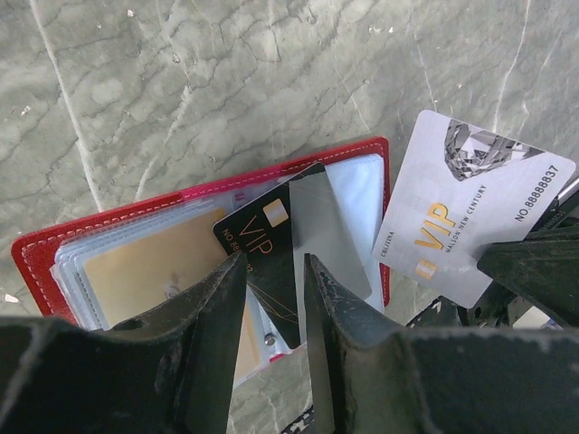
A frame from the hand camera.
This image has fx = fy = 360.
Q: To bring the raised grey sleeve leaf located at (x=330, y=231) into the middle of the view after focusing on the gold card located at (x=149, y=271), should I tell the operator to pan left or right?
A: Right
Q: When the gold card located at (x=149, y=271) is pulled away from the silver VIP credit card located at (x=470, y=203), which side of the gold card located at (x=149, y=271) goes first, right or left?
A: Left
Q: If you stood in front of the camera looking at it, would the red card holder located at (x=109, y=215) be on your left?
A: No
Q: Which side should I shove the red card holder located at (x=109, y=215) from, right or left, so it slides out of the frame across the closer side edge?
A: Right
Q: If this photo were mirrored by mistake, on which side of the raised grey sleeve leaf located at (x=330, y=231) would the silver VIP credit card located at (x=470, y=203) appear, right or left?
A: Left
